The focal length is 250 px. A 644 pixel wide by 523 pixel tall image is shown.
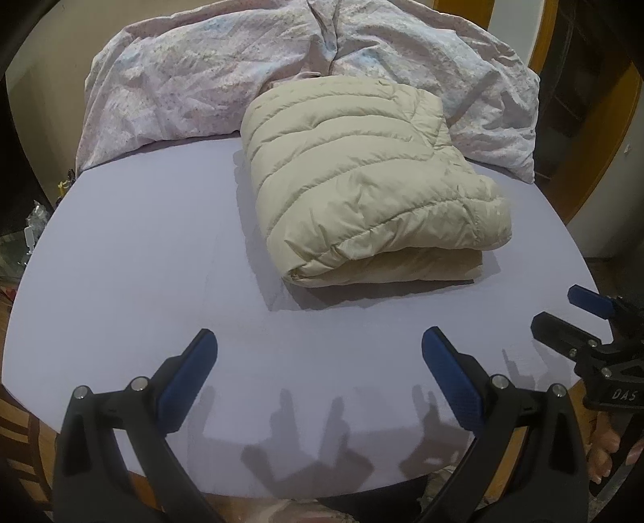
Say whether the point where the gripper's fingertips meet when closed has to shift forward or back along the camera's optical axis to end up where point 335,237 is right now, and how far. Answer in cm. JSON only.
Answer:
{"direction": "forward", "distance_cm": 4.5}

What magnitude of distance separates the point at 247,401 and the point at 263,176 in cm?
20.0

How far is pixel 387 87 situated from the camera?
28.0cm

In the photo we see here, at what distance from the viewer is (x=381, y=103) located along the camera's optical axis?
0.253m

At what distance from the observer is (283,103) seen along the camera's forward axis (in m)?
0.254

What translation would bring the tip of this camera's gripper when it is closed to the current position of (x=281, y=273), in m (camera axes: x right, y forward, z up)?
(-0.030, 0.057, 0.026)

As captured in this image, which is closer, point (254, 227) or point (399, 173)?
point (399, 173)

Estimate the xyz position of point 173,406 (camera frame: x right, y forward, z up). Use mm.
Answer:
(-50, 63, -49)

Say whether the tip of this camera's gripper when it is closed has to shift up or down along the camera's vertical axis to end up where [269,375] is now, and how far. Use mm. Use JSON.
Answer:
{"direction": "down", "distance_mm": 58}

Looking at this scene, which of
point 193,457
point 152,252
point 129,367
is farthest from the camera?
point 152,252

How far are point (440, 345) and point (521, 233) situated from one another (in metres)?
0.411

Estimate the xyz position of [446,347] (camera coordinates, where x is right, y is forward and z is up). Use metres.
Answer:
(0.052, 0.088, -0.035)

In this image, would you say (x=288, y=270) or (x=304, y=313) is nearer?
(x=288, y=270)

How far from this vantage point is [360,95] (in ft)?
0.829

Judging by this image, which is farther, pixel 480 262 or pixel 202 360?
pixel 480 262

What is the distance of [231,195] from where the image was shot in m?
0.299

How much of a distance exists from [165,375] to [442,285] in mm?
269

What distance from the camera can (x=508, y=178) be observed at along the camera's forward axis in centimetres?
46.1

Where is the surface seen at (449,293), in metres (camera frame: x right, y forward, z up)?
(0.145, 0.250, -0.035)

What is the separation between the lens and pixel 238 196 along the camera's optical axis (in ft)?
0.980

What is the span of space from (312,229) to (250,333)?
106mm

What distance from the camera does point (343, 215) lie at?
17.5 centimetres

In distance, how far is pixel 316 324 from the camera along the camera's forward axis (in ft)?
0.711

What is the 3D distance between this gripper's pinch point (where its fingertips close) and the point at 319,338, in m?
0.085

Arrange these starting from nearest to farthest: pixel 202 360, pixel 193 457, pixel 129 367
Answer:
1. pixel 202 360
2. pixel 193 457
3. pixel 129 367

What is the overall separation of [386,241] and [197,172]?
30.1cm

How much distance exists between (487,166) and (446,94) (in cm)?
21.4
